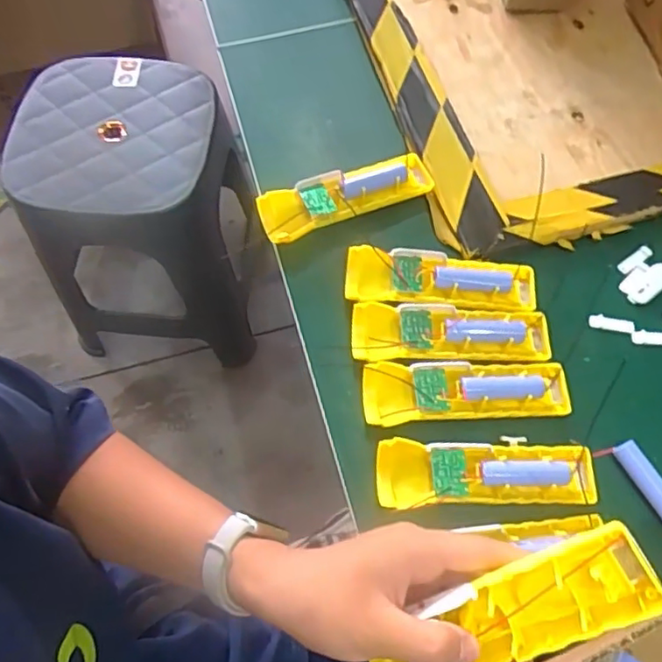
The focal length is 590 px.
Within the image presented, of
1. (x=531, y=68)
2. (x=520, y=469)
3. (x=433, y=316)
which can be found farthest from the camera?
(x=531, y=68)

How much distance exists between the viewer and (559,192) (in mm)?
567

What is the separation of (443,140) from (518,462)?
323 millimetres

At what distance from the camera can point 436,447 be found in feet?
1.474

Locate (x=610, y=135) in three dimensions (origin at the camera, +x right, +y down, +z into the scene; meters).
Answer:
(0.281, -0.197, 0.602)

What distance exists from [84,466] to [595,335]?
0.426 m

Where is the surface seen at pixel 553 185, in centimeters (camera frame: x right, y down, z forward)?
(21.3, -13.9, 57.0)

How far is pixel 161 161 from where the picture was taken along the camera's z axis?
0.913 metres

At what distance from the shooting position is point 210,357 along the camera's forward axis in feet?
4.228

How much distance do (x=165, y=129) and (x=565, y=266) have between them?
66.6cm

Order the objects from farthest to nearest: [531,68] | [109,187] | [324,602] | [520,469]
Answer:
[109,187] → [531,68] → [520,469] → [324,602]

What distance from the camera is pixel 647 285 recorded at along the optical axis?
1.768ft

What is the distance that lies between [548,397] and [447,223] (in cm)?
18.5

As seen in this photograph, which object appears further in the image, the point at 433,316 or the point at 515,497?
the point at 433,316

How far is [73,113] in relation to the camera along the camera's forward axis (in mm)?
949

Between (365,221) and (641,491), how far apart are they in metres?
0.330

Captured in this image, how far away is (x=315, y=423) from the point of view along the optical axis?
122.4 centimetres

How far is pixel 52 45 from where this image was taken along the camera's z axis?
1.259m

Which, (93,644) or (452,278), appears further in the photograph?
(452,278)

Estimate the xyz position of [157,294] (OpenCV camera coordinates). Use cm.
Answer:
(-39.1, -8.1, 132.9)

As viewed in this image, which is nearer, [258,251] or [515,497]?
[515,497]

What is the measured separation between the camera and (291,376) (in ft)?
4.125

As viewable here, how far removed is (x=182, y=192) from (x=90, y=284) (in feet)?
1.719
